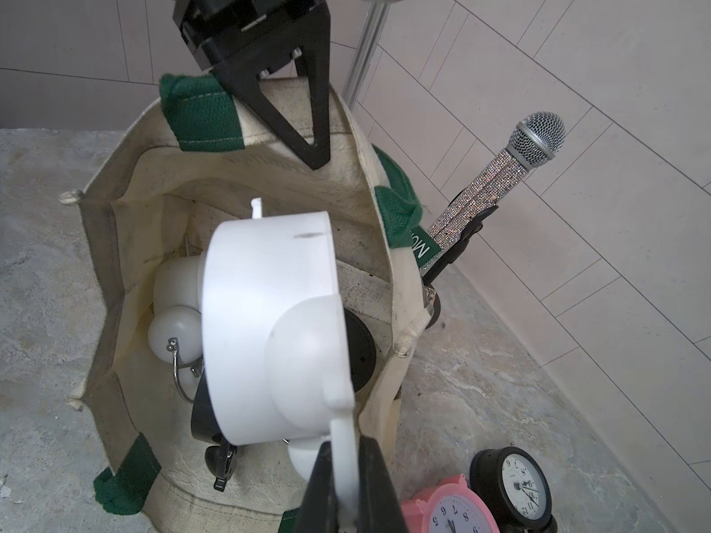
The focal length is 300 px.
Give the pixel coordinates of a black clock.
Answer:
(210,416)

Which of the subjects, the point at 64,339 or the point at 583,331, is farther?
the point at 583,331

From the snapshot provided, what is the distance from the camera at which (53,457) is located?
9.80 inches

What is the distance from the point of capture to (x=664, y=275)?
17.39 inches

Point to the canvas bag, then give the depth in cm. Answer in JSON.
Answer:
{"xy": [136, 193], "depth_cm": 19.9}

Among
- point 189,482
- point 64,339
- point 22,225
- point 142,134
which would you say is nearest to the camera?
point 142,134

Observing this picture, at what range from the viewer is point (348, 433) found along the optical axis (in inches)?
3.07

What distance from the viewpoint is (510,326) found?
61.9cm

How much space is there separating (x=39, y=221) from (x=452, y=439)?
1.956 feet

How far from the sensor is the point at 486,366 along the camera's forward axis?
51.7 centimetres

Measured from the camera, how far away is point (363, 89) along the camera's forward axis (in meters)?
0.78

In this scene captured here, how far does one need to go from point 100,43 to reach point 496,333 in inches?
31.89

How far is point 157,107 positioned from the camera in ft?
0.57

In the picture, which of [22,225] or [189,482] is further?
[22,225]

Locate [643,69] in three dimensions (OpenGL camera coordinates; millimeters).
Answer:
(389, 248, -420)

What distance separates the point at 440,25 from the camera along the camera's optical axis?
60.8 centimetres

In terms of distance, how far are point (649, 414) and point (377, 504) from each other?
661 millimetres

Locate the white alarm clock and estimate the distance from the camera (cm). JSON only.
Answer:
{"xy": [270, 332], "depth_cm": 9.4}

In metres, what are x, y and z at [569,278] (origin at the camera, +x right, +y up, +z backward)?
(0.377, -0.021, -0.531)

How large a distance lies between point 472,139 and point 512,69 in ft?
0.39
